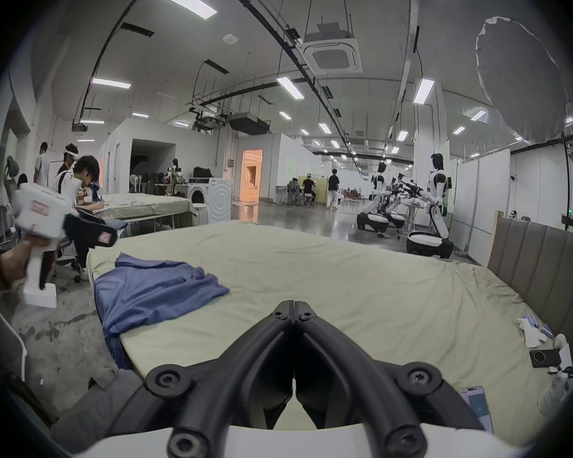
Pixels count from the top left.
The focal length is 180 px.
For the point at column 284, row 209 and the point at column 438, row 320, which is farther from the camera? Answer in a sentence. -> Between the point at column 284, row 209 and the point at column 438, row 320, the object deeper in the scene is the point at column 284, row 209.
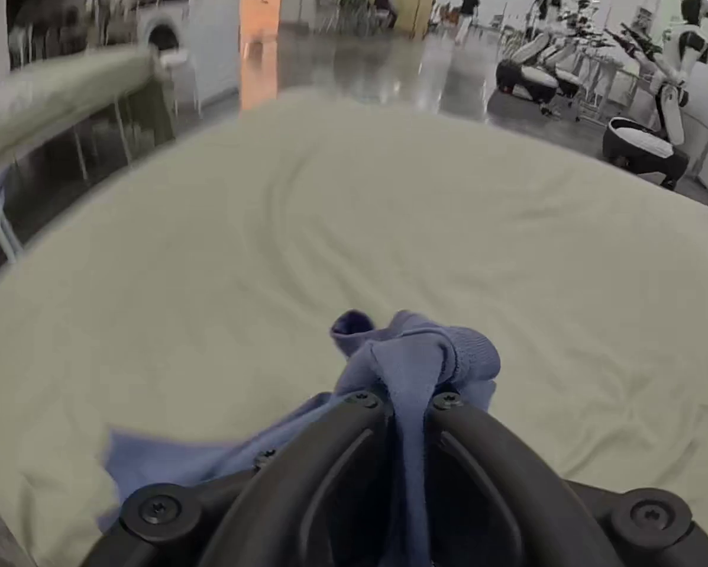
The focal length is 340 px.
For the point at column 653, row 45 and the point at column 559, row 296, which is farther from the camera? Answer in a sentence. -> Between the point at column 653, row 45 and the point at column 559, row 296, the object deeper in the scene is the point at column 653, row 45.
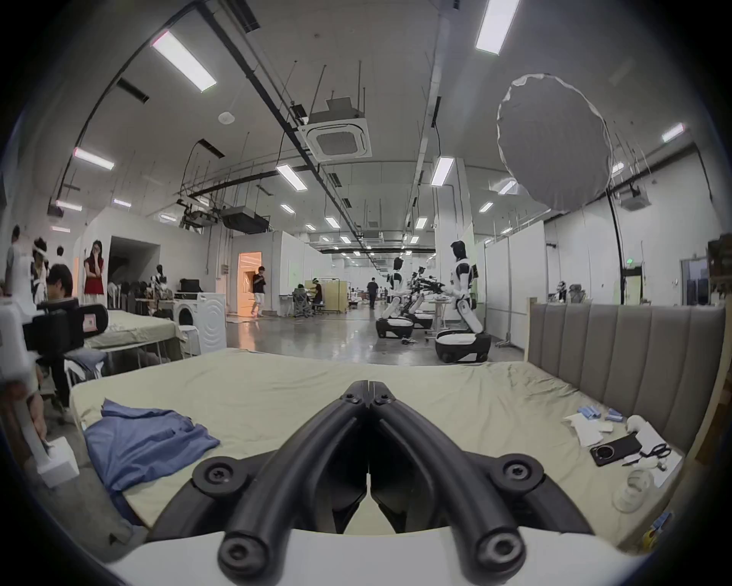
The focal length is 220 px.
For the point at column 380, row 342 and the point at column 366, row 358, which is farther from the camera? Answer in a sentence. -> Between the point at column 380, row 342 and the point at column 366, row 358, the object deeper in the scene is the point at column 380, row 342.
